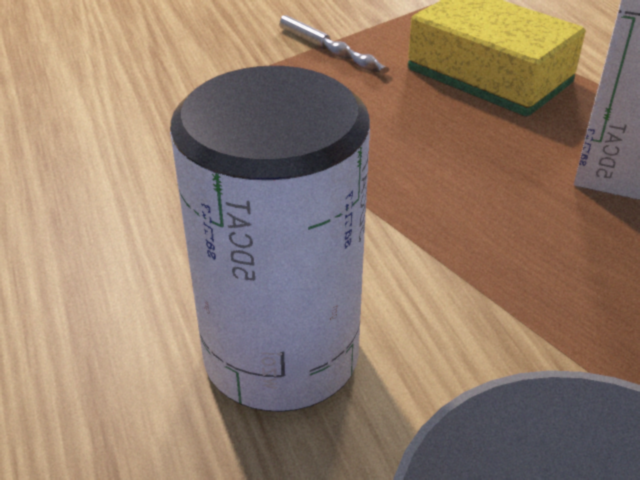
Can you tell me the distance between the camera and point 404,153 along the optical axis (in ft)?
1.50

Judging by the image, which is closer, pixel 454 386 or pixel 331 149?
pixel 331 149

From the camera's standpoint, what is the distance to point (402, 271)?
0.38 metres

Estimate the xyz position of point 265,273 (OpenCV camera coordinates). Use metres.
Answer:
(-0.018, 0.011, 0.265)

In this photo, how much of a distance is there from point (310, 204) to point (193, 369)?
119 mm

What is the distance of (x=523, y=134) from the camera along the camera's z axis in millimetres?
471

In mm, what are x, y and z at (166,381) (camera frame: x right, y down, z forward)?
(-64, 59, 331)

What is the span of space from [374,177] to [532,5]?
257 mm

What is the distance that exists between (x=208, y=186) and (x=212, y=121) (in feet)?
0.07

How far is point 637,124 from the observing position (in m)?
0.40

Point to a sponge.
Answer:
(496, 51)

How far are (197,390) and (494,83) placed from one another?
27.4 cm

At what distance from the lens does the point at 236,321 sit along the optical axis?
11.20 inches

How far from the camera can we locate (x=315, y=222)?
0.26 m

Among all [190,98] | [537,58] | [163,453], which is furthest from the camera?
[537,58]

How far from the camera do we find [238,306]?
0.28m

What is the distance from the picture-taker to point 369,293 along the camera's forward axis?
14.57 inches

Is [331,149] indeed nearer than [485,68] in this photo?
Yes
